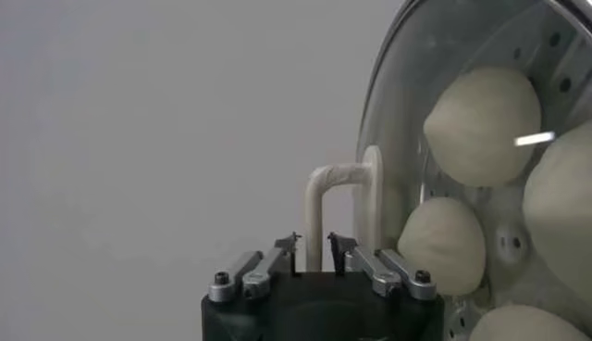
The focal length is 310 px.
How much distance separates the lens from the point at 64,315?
1.448 feet

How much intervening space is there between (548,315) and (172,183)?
483mm

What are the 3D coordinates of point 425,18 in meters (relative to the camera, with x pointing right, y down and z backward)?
(0.079, -0.094, -0.186)

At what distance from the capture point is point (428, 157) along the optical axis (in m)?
0.290

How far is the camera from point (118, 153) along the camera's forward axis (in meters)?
0.488

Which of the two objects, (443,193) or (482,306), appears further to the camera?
(443,193)

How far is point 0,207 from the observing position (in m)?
0.451

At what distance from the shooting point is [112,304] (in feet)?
1.487

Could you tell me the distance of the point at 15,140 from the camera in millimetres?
464

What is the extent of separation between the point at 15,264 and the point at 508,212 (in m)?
0.619

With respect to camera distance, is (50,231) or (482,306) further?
(50,231)

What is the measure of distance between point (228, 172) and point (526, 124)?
42.8 cm

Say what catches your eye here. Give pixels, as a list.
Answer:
- clear glass cover (435, 56)

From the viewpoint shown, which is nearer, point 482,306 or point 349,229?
point 482,306

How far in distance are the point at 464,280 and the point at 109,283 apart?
48.0 centimetres

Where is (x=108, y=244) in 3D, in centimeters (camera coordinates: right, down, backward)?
(-29.1, 11.1, -46.6)

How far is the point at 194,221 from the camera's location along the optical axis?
49.7 cm

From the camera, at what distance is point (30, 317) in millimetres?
436
